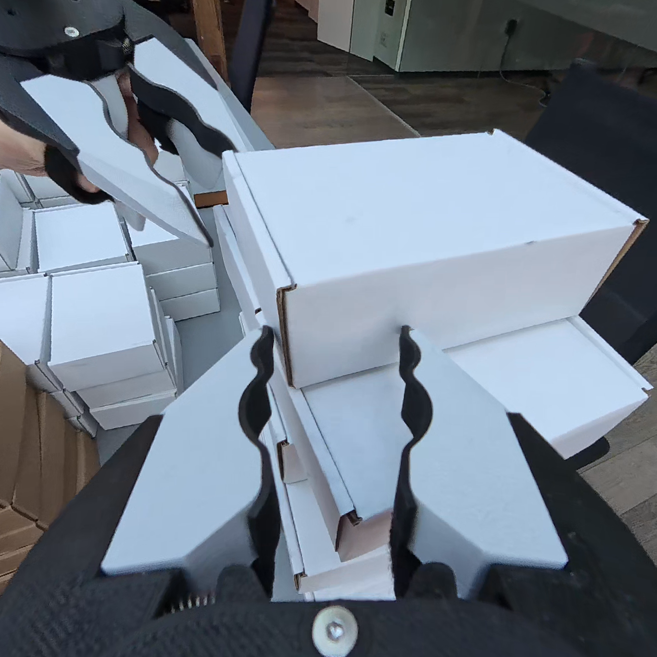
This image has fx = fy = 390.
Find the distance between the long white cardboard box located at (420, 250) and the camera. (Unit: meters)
0.136

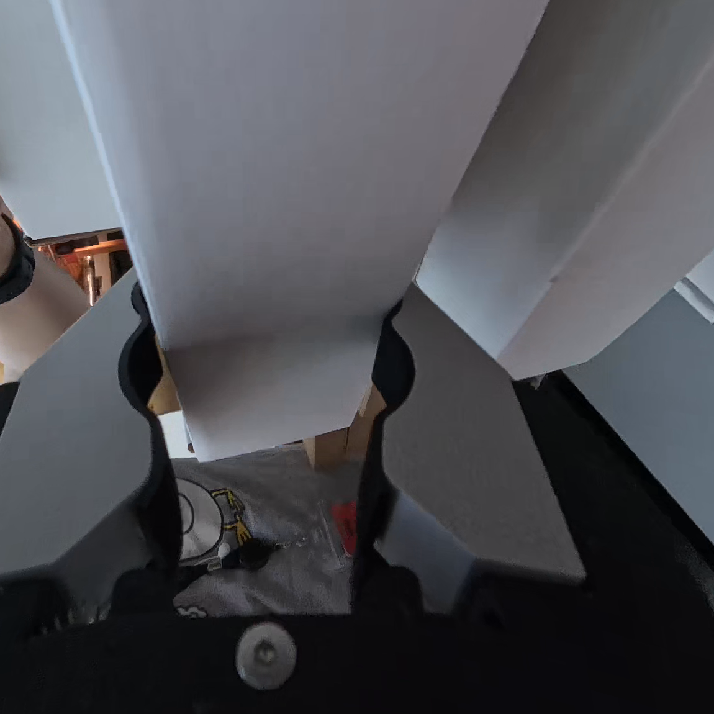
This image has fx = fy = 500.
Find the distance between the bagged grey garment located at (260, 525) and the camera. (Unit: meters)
0.595

